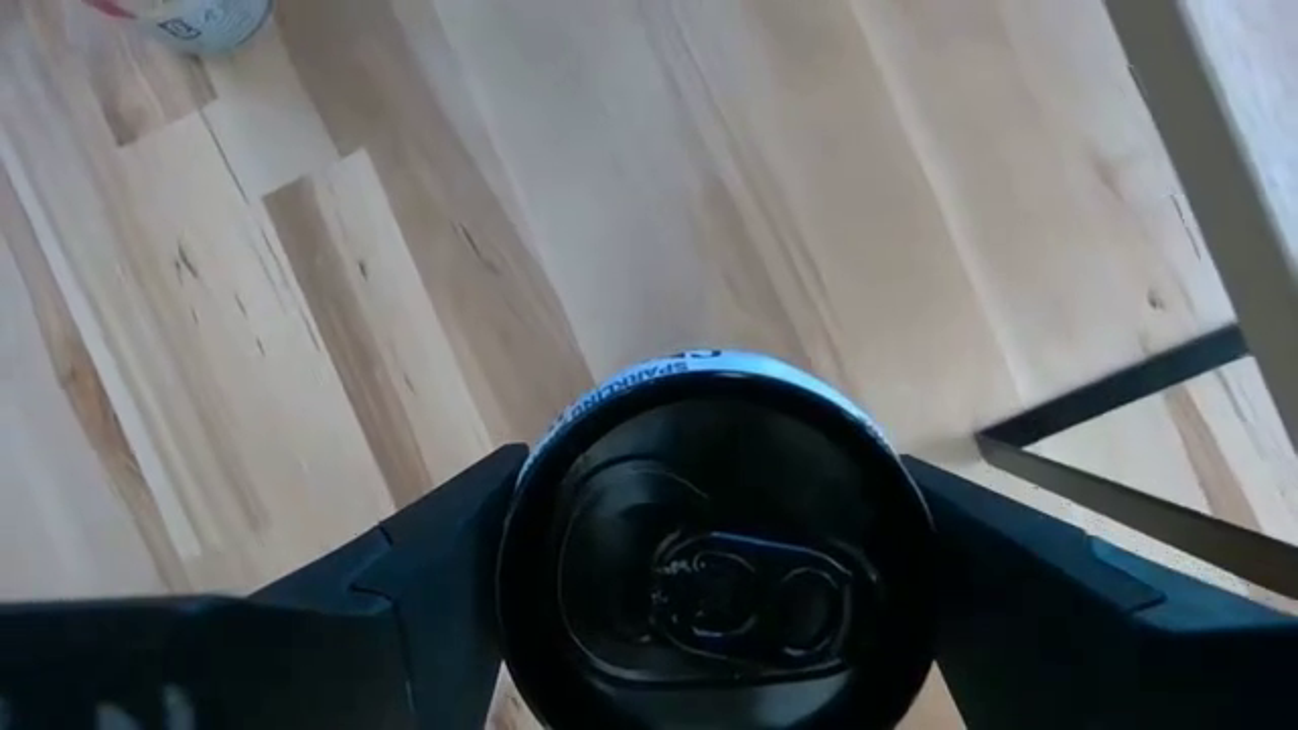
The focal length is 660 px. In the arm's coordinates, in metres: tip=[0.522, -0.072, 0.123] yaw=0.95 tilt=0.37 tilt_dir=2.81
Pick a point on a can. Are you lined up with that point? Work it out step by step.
Can: pixel (714, 538)
Spot straight below the gripper: (725, 476)
Gap right in the image ≈ 0.000 m
Gap up in the image ≈ -0.003 m
Image right, in the arm's axes = (cos(yaw), sin(yaw)) = (cos(0.95), sin(0.95)) = (0.582, 0.813)
Image up, in the arm's axes = (-sin(yaw), cos(yaw)) = (-0.813, 0.582)
Move = gap right × image right + gap up × image up = 0.000 × (0.582, 0.813) + (-0.003) × (-0.813, 0.582) = (0.002, -0.002) m
Target = tip + move = (0.522, -0.072) + (0.002, -0.002) = (0.524, -0.074) m
Distance to move = √(0.002² + (-0.002)²) = 0.003 m
Lined up (within 0.02 m)? 0.003 < 0.02, so yes
